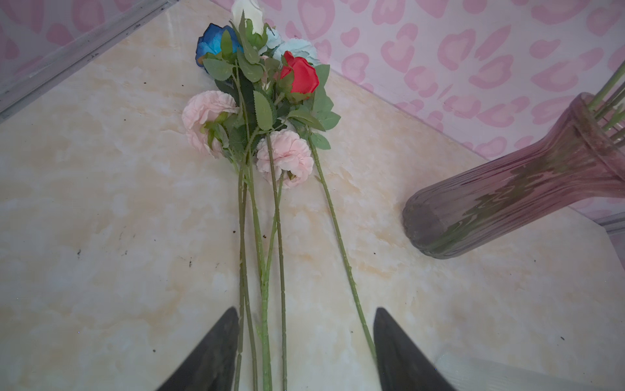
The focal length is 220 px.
Q: How much approach distance remains between the fingertips and the loose flowers?
A: The gripper's remaining advance to be level with the loose flowers is 21.6 centimeters.
Q: Lateral shift needed to align the end effector with the loose flowers?
A: Measured left/right from the fingertips, the loose flowers sits 4.5 centimeters left.
